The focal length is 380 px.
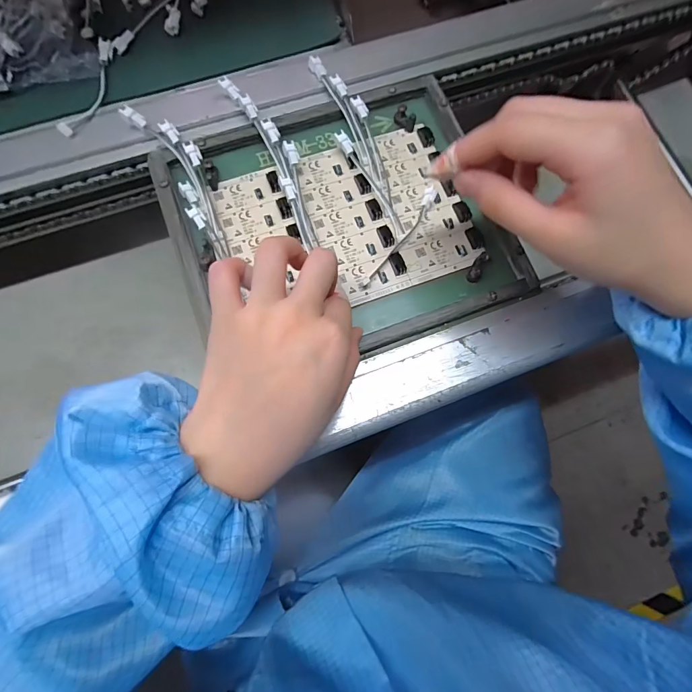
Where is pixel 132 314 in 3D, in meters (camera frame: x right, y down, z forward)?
(-0.218, -0.032, 0.389)

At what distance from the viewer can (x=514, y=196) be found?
0.193 m

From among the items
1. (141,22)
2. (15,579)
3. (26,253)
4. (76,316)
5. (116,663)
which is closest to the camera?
(15,579)

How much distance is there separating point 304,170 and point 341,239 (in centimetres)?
6.6

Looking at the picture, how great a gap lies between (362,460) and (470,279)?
29.7 centimetres

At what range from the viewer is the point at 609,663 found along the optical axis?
21.5cm

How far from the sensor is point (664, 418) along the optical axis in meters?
0.256

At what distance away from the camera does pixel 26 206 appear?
295mm

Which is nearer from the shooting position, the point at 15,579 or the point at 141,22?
the point at 15,579

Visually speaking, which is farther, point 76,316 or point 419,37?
point 76,316

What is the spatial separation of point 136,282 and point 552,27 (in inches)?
17.77

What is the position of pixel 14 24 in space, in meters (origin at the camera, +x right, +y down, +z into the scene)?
(-0.247, -0.240, 0.284)

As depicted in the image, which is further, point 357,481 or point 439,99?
point 357,481

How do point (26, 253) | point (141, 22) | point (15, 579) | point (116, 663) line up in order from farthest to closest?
1. point (26, 253)
2. point (141, 22)
3. point (116, 663)
4. point (15, 579)

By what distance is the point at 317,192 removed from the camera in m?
0.299

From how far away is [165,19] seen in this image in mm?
314

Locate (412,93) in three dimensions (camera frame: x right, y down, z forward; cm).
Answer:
(5.5, -20.9, 31.4)

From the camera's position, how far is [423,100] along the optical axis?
314 millimetres

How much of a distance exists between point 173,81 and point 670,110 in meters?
0.542

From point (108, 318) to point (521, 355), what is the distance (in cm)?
38.4

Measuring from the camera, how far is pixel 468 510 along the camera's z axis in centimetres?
42.1

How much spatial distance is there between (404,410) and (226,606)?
14.8cm

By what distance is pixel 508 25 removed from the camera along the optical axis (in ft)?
1.096
